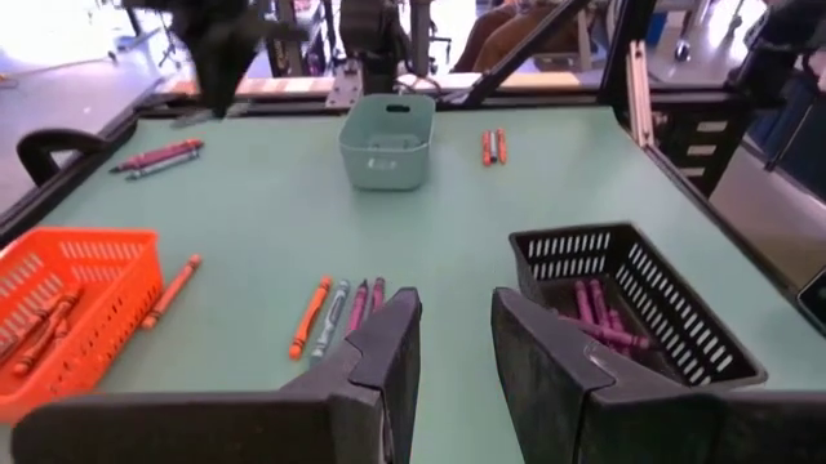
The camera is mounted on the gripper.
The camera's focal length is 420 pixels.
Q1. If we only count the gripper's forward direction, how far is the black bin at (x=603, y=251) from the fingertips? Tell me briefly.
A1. Roughly 0.245 meters ahead of the tips.

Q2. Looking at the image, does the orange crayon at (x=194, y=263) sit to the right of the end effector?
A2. nope

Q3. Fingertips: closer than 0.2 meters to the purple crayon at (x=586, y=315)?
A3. nope

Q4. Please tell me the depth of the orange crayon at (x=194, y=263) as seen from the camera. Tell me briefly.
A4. Somewhere near 0.384 meters.

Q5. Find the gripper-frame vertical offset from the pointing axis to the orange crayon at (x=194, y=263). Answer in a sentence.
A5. It's 0.100 meters down in the gripper's frame.

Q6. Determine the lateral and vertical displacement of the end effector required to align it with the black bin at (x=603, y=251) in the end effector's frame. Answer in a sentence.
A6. The gripper should go 0.153 meters to the right and 0.083 meters down.

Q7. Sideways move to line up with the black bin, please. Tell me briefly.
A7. Close to 0.153 meters to the right.

